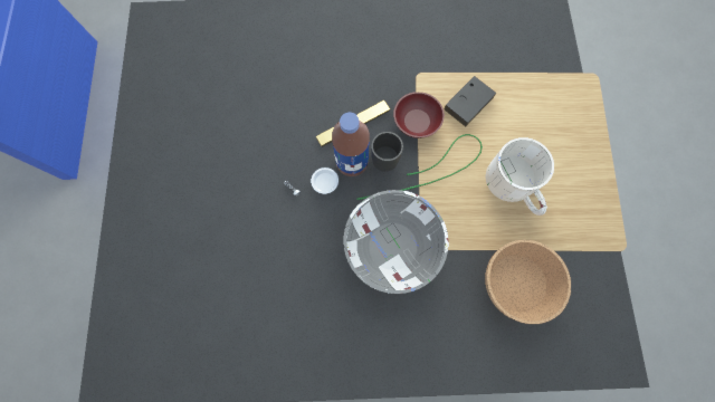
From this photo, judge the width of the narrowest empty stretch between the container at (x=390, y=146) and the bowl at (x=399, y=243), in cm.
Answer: 5.6
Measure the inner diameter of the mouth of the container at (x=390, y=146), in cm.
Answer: 5.1
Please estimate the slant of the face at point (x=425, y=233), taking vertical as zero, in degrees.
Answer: 48
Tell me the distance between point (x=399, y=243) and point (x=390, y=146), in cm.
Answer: 18.9
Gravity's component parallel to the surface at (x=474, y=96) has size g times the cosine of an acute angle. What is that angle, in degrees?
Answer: 90
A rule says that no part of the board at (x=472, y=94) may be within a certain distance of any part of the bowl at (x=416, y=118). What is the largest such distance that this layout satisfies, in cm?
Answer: 1.5
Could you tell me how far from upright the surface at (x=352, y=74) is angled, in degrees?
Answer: 90
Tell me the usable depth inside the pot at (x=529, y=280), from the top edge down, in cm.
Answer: 4.9
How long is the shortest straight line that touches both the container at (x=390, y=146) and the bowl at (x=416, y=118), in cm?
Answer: 2.5
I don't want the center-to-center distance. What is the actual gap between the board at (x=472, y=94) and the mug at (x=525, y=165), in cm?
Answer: 8.5
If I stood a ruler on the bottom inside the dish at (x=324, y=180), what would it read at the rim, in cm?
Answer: 0.9
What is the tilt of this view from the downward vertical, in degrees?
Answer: 16
